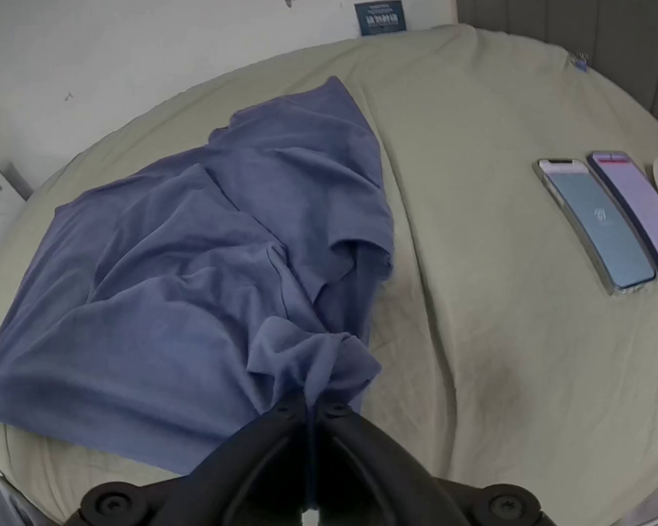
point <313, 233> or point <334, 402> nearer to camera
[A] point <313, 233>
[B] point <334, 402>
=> B
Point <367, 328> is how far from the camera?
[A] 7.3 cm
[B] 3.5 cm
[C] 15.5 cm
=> C
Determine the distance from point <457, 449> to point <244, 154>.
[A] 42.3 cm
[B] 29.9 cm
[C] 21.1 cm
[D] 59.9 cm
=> B
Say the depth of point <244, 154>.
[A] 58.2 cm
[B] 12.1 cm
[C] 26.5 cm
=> C
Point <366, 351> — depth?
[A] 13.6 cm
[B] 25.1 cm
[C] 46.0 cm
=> A
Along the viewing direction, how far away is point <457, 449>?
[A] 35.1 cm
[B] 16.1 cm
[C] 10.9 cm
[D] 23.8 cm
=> C
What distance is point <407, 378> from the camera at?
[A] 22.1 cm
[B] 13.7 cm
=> B
